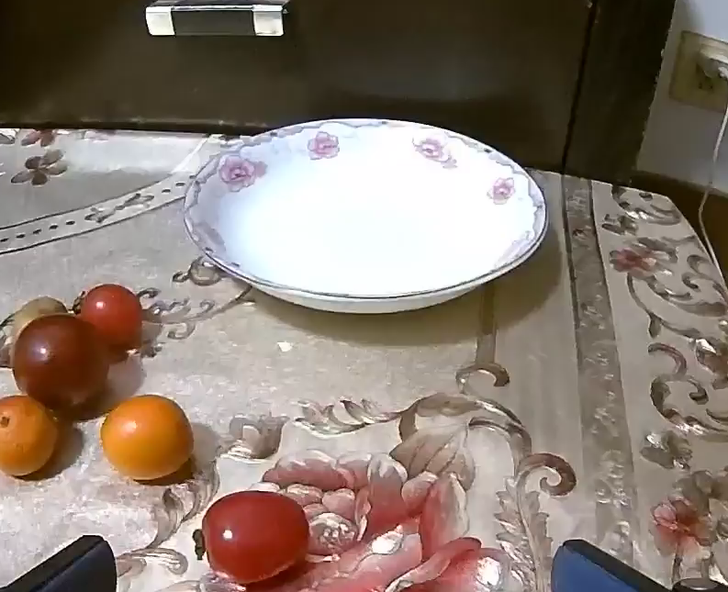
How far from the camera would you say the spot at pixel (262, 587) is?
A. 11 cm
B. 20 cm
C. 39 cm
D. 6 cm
B
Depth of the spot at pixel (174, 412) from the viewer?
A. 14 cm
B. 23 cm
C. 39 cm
B
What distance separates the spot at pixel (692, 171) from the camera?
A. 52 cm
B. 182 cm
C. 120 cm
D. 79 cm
D
